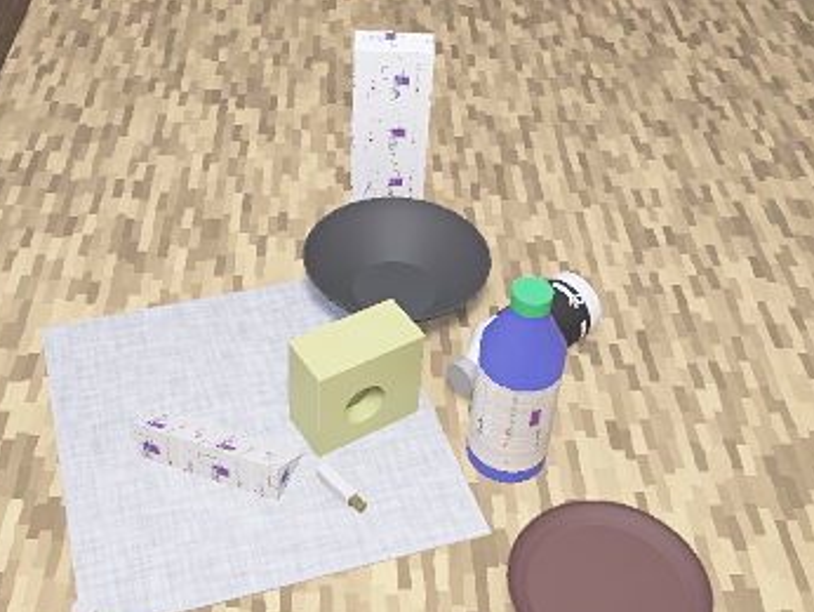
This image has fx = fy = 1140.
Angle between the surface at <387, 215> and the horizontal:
47°
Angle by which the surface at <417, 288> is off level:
0°
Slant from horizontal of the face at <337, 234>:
46°
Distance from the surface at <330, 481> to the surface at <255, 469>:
6.1 centimetres
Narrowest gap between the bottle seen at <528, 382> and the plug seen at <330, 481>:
9.9 centimetres
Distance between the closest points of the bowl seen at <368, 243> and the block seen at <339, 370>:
1.6 centimetres
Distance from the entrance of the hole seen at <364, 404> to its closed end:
1.8 centimetres
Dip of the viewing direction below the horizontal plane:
43°
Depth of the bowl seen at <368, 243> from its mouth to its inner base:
4.3 centimetres
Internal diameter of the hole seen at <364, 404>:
3.9 centimetres
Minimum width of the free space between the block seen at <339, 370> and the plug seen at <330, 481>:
1.4 centimetres
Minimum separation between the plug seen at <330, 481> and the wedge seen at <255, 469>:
1.9 centimetres
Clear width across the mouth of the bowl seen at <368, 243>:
16.8 centimetres
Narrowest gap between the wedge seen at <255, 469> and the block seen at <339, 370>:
0.7 centimetres
